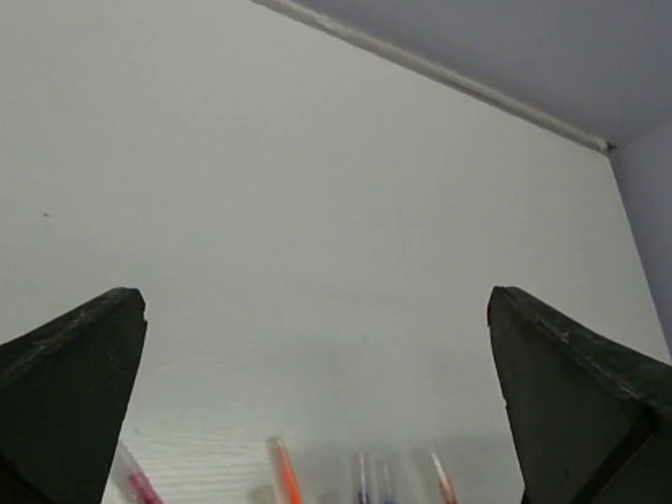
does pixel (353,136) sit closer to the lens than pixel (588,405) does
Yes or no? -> no
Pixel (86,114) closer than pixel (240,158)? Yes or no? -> yes
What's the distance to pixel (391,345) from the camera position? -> 540 mm
